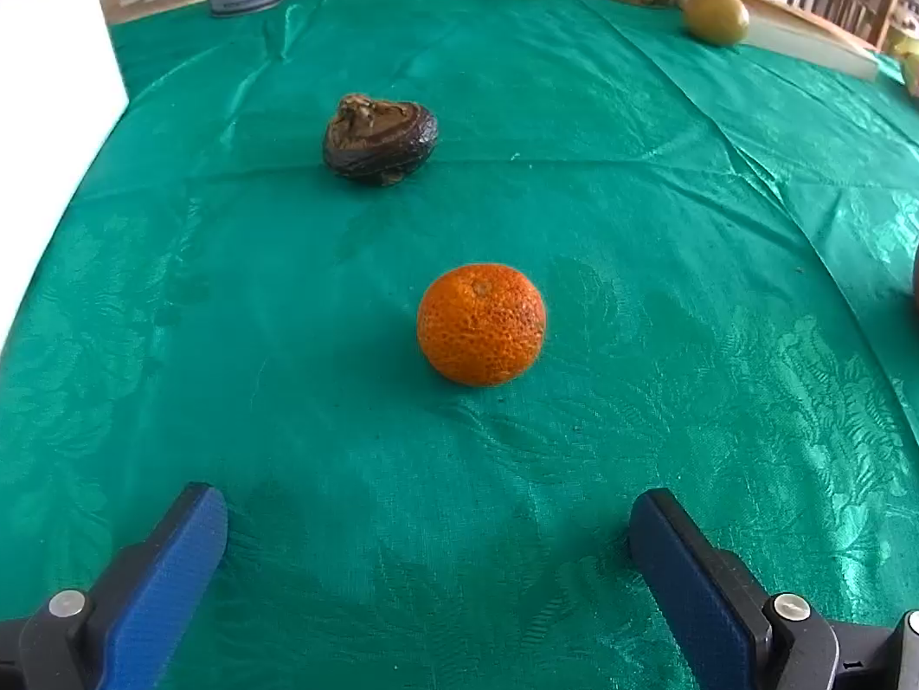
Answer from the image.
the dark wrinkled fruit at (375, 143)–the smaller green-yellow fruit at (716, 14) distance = 31 centimetres
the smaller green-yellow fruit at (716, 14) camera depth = 29 centimetres
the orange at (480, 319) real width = 3 centimetres
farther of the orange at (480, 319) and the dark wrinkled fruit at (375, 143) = The dark wrinkled fruit
